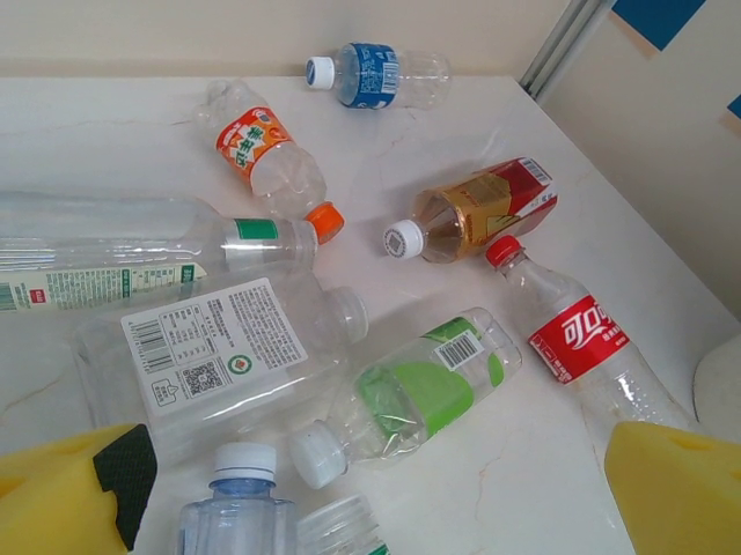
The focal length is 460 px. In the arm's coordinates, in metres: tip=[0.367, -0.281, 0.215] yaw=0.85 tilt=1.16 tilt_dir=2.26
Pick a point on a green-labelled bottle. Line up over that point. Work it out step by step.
Green-labelled bottle: pixel (423, 386)
Where the gripper would land: below the picture
Offset right in the picture: about 0.076 m
Offset up in the picture: about 0.086 m
Picture right, in the arm's axes = (cos(yaw), sin(yaw)) = (cos(0.85), sin(0.85)) = (0.660, 0.751)
Picture up, in the arm's axes = (-sin(yaw), cos(yaw)) = (-0.751, 0.660)
Move = offset right * picture right + offset up * picture up = 0.076 * (0.660, 0.751) + 0.086 * (-0.751, 0.660) = (-0.014, 0.114) m
New position = tip + move = (0.367, -0.281) + (-0.014, 0.114) = (0.353, -0.167) m
Distance to move = sqrt((-0.014)^2 + 0.114^2) = 0.115 m
Lined up to begin with (within 0.02 m)? 0.115 >= 0.02, so no
